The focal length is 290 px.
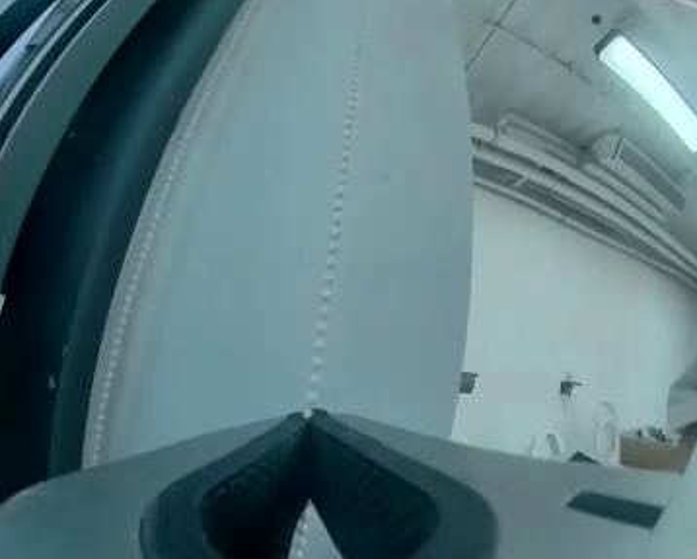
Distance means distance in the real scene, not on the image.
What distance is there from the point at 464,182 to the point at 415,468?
20.0 cm

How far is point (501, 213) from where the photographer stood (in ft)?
7.080

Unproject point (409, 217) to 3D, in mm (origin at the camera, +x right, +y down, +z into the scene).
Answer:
(42, -42, 196)

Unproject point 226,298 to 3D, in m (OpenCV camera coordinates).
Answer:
(-0.067, 0.011, 0.153)

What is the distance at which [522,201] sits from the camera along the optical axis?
7.149 ft

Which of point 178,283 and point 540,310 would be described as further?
point 540,310

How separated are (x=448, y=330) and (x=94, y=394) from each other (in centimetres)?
22.0

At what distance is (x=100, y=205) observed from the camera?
0.122m

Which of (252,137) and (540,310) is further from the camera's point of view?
(540,310)

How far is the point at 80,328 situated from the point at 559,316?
270.4 cm

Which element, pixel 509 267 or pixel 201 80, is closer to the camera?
pixel 201 80

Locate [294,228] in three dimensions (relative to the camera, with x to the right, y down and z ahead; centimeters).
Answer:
(-3.2, -3.1, 17.6)

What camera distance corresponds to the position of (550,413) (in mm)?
1913

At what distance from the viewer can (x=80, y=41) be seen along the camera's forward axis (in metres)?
0.091

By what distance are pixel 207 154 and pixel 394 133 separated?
5.36 inches

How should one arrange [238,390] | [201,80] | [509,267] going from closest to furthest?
[238,390], [201,80], [509,267]

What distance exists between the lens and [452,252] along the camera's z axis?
0.199 meters

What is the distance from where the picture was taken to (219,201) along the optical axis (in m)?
0.167

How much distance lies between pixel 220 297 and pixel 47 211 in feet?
0.365

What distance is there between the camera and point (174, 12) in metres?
0.150

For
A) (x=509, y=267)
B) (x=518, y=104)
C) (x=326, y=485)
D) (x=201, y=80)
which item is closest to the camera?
(x=326, y=485)

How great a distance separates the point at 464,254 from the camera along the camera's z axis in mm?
200

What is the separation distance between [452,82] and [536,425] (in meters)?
2.384
